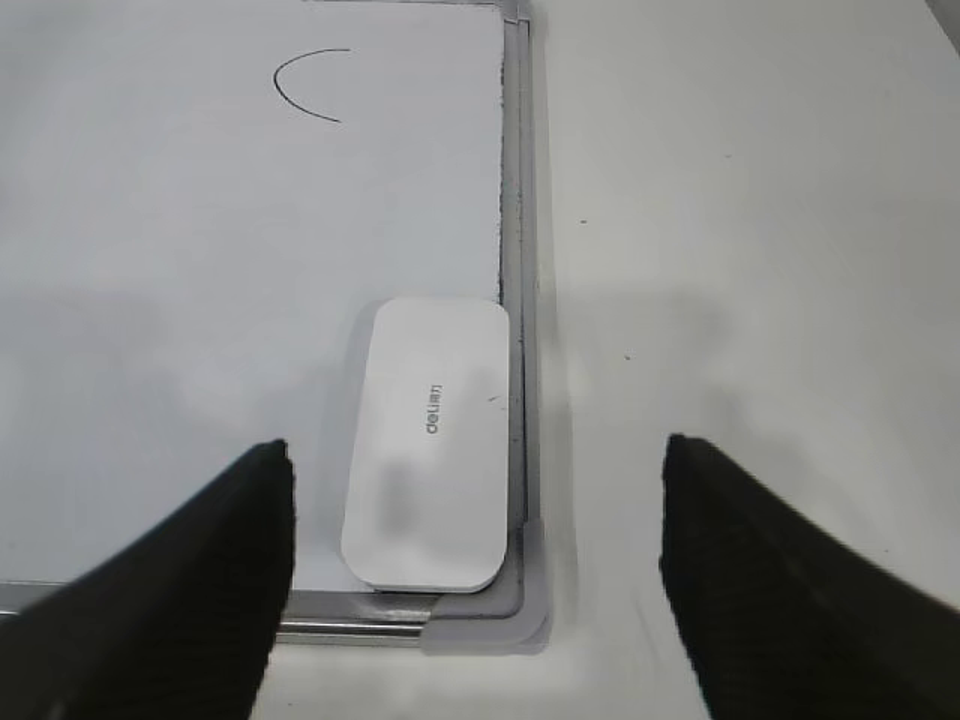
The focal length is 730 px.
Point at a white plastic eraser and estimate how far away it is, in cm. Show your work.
Location: (425, 524)
Endpoints: (354, 442), (507, 447)
Size in the image = sqrt((507 - 354)^2 + (447 - 442)^2) = 153 px
Real size ≈ 6.0 cm
Distance = focal length * real size / size in the image = 730 * 6.0 / 153 = 28.6 cm
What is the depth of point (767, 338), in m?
0.365
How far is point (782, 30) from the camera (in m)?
0.523
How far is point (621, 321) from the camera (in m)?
0.370
